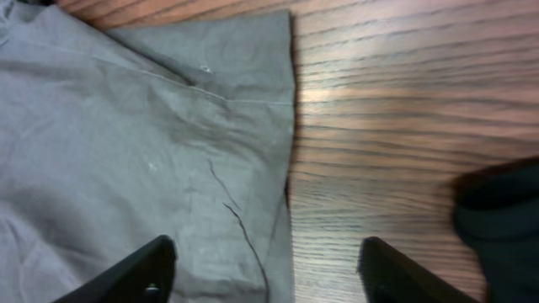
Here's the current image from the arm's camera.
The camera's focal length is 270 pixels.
[request] To reach the grey cloth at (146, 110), how far do I go left or right, up or down, forward or back?
A) 3.5 in left, 0.6 in up and 4.8 in forward B) 3.5 in right, 0.6 in up and 4.8 in forward
[reply] A) 3.5 in left, 0.6 in up and 4.8 in forward
